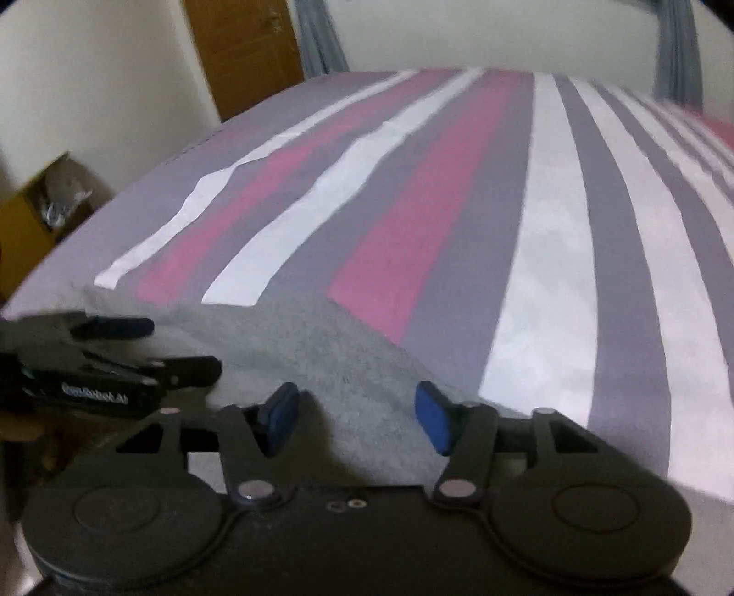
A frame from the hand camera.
<question>Let me know the depth of the spot at (x=526, y=390).</question>
<answer>Close to 0.11 metres.</answer>
<question>Let me know the depth of the spot at (x=376, y=221).</question>
<answer>Close to 0.20 metres.</answer>
<question>Let me know the depth of the spot at (x=328, y=93).</question>
<answer>Close to 0.55 metres.</answer>
<question>Let me know the depth of the spot at (x=111, y=251).</question>
<answer>Close to 0.28 metres.</answer>
<question>Let me know the depth of the spot at (x=579, y=287).</question>
<answer>Close to 0.14 metres.</answer>
<question>Let me know the depth of the spot at (x=632, y=245).</question>
<answer>Close to 0.15 metres.</answer>
